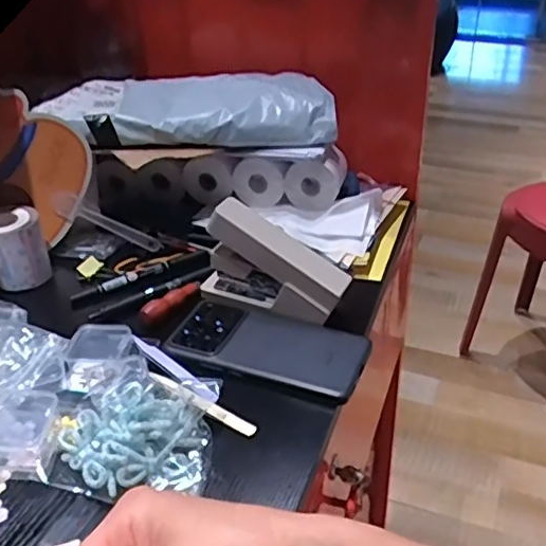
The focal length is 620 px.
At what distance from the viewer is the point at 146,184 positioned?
0.704 m

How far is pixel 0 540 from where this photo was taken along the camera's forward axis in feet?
1.253

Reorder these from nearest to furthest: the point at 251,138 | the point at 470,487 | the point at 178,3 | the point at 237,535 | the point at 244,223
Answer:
the point at 237,535
the point at 244,223
the point at 251,138
the point at 178,3
the point at 470,487

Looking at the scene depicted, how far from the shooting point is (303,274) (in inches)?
20.32

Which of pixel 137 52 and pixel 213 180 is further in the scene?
pixel 137 52

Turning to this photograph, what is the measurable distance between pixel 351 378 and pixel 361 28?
0.396 metres

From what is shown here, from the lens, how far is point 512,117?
2.355m

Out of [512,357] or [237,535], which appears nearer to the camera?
[237,535]

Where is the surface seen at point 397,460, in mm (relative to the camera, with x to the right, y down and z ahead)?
(266, 402, 1317)

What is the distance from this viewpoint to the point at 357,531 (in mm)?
308

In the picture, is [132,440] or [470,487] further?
[470,487]

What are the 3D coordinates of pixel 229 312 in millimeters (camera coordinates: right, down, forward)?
(-38, 34, 541)

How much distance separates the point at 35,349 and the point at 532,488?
107.9 centimetres

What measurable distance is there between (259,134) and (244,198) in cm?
7.8

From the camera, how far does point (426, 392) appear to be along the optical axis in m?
1.437

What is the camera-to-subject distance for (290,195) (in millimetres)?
662

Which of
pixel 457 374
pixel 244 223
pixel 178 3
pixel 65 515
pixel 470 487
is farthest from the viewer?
pixel 457 374

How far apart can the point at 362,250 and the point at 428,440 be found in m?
0.888

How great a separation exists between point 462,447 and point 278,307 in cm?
96.6

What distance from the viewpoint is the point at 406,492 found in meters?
1.245

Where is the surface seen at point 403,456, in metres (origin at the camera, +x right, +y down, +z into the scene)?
(0.282, 0.396, 1.325)

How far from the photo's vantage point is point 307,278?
0.516 m

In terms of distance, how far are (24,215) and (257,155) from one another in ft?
0.757
